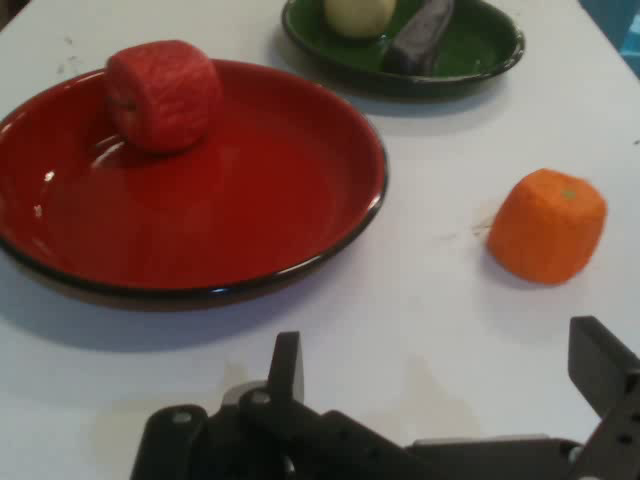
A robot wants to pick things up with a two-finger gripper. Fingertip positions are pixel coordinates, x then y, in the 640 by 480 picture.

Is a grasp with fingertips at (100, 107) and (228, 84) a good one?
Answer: Yes

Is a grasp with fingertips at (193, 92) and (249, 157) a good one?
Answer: No

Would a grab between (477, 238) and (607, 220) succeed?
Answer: Yes

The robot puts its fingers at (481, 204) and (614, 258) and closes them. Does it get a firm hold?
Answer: Yes

